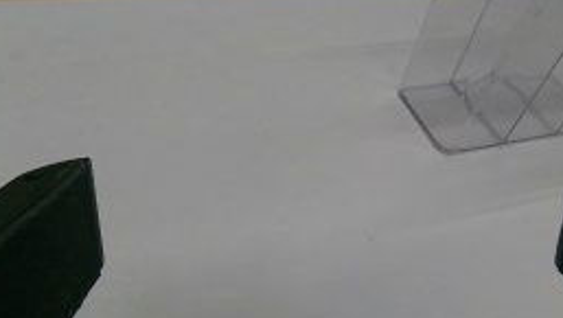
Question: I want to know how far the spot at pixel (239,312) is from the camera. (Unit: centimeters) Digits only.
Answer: 19.0

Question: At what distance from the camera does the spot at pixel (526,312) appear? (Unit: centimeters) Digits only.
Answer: 20.4

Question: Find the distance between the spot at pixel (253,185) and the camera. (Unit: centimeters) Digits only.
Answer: 23.6

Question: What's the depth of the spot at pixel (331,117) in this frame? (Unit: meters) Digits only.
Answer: 0.278

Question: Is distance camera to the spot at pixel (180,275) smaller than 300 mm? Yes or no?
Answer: Yes.

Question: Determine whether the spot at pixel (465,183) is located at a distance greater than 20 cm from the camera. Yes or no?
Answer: Yes.

